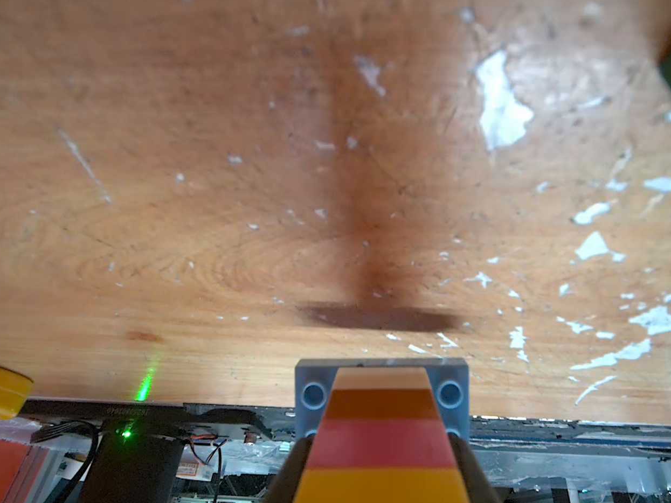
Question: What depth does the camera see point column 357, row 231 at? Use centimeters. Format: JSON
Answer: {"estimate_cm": 9.9}

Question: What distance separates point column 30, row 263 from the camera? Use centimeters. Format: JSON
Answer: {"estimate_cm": 13.4}

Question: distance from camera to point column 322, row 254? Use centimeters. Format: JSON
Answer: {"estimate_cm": 10.9}

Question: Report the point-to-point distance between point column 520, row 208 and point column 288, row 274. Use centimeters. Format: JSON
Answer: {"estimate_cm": 7.2}

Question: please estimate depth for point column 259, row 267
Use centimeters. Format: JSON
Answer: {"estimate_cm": 11.9}

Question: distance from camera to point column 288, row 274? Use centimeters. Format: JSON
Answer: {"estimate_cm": 12.0}

